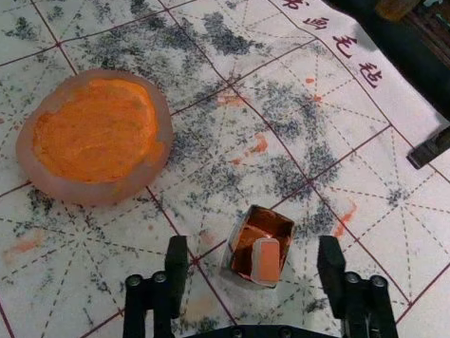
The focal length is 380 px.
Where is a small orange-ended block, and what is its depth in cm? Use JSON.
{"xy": [267, 249], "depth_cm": 16.5}
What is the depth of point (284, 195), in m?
0.260
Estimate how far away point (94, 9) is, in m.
0.323
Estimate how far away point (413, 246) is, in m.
0.257
